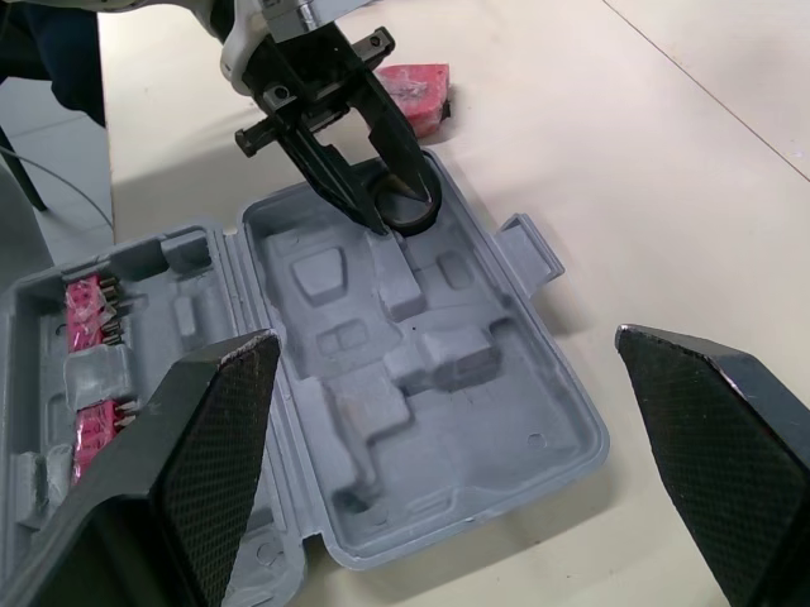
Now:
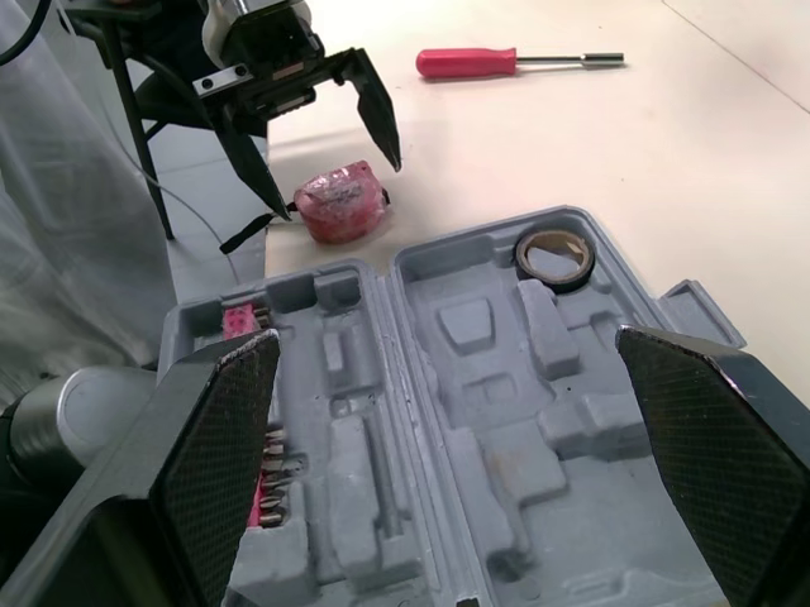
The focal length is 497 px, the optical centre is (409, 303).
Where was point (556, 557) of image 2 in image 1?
[399, 484]
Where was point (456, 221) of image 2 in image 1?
hidden
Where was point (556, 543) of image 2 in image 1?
[400, 472]
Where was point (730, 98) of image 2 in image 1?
[580, 28]
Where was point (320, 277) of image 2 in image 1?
[167, 241]
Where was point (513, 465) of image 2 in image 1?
[362, 407]
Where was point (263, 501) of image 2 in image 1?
hidden
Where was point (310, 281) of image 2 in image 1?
[157, 246]
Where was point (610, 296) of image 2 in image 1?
[454, 235]
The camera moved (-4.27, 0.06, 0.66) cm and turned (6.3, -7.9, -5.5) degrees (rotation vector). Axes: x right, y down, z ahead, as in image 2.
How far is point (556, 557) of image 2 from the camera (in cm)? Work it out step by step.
Match in image 1: (399, 484)
Lens distortion: small
With the camera's turn undone = (399, 484) rotated by (-6.3, 7.9, 5.5) degrees = (448, 551)
Parallax in x = 448 - 556 = -108 px
Pixels from centre = 448 - 409 = 39 px
Depth = (focal length × move right - pixels from centre × move ahead) / parallax = (497 × (-4.27) - 39 × 0.66) / (-108) = (-2122.19 - 25.74) / (-108) = -2147.93 / (-108) = 19.9 cm
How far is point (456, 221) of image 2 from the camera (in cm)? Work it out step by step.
Match in image 1: hidden, so can't triangulate
Estimated depth ≈ 33.4 cm
